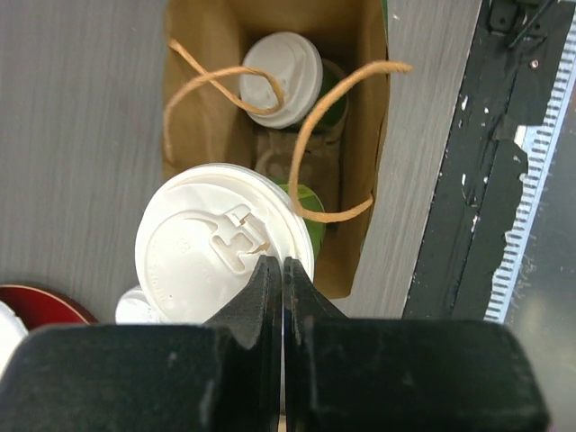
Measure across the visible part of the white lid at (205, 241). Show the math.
Real span ≈ 8.0 cm
Opposite edges: (137, 269), (291, 207)
Apparent span = √((291 - 137)² + (269 - 207)²) = 166 px
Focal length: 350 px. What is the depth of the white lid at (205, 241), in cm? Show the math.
Depth = focal length · real span / apparent span = 350 · 8.0 / 166 = 16.9 cm
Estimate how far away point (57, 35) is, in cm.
48.4
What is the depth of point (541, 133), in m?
0.433
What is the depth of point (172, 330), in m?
0.034
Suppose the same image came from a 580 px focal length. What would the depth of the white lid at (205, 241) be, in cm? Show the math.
Depth = focal length · real span / apparent span = 580 · 8.0 / 166 = 28.0 cm
